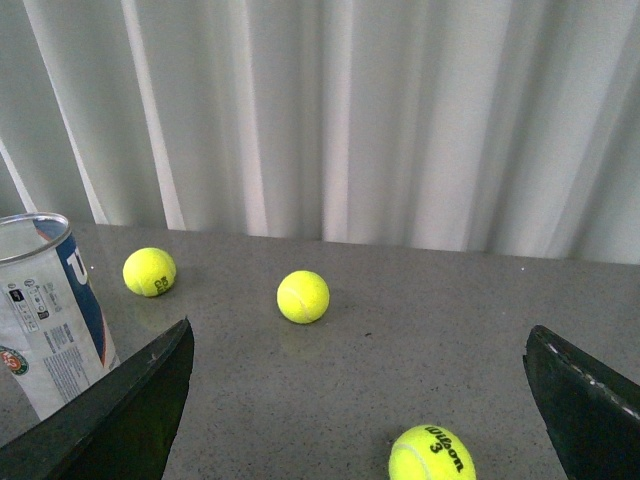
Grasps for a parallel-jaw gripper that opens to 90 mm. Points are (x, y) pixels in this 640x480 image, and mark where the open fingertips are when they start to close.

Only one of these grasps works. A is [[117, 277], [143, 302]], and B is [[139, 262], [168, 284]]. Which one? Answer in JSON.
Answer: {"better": "B", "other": "slips"}

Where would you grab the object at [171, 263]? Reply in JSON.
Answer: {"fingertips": [[121, 275], [178, 270]]}

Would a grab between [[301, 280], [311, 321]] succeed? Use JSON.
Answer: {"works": true}

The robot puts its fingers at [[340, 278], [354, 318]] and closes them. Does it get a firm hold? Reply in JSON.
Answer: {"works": false, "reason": "misses"}

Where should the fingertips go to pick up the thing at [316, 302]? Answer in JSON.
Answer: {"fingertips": [[273, 303], [334, 294]]}

